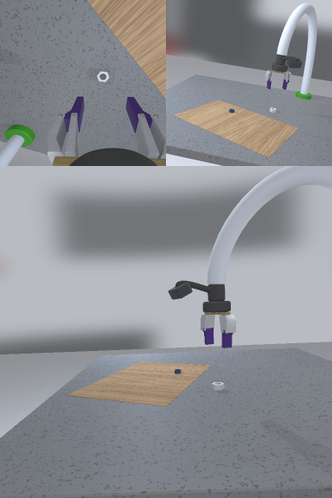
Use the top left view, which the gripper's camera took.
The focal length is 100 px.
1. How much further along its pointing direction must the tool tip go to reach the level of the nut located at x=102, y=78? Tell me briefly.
9.9 cm from the fingertips.
